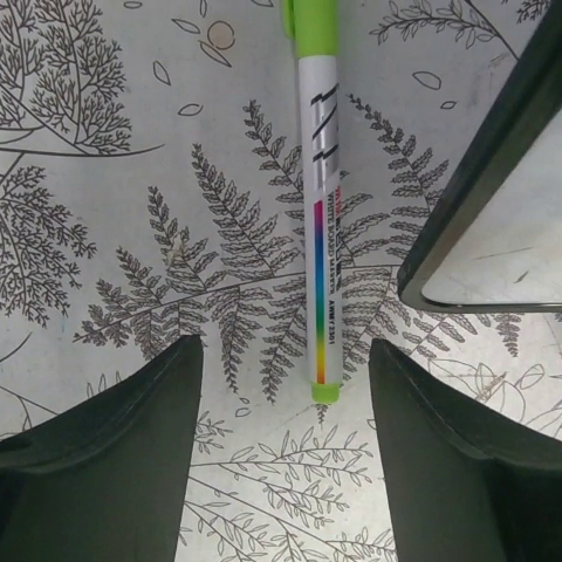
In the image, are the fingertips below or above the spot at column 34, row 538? In the image, the fingertips are above the spot at column 34, row 538.
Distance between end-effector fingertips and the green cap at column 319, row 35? 86 mm away.
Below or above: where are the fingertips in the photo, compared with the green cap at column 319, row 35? In the photo, the fingertips are below the green cap at column 319, row 35.
